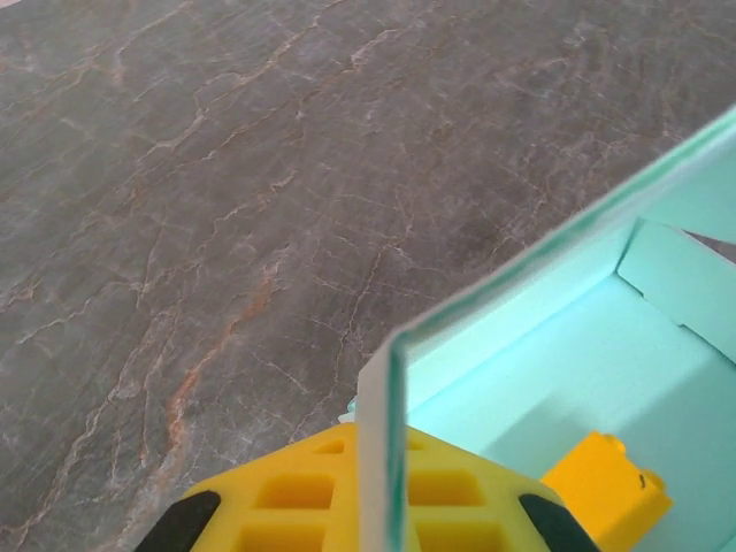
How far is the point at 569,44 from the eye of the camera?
0.275m

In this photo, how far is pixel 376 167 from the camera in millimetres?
241

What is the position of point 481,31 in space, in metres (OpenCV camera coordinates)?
(0.073, -0.151, 0.277)

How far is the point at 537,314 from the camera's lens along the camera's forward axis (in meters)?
0.205

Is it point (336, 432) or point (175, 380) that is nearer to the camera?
point (336, 432)

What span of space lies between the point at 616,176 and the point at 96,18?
318mm

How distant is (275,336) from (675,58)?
289 millimetres

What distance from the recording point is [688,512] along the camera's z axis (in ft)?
0.595

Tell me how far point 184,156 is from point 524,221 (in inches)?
7.16

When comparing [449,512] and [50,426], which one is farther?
[50,426]

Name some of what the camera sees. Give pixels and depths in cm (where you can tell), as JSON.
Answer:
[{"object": "box wall", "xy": [380, 437]}, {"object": "orange block", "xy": [598, 484], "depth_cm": 16.2}]

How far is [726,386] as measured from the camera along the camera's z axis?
7.76 inches

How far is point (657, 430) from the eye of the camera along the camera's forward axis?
19.1 cm

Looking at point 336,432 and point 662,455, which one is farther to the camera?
point 662,455

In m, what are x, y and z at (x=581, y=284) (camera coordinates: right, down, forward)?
(0.103, 0.004, 0.211)

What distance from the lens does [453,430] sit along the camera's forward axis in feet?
0.632

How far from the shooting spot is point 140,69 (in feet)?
0.853
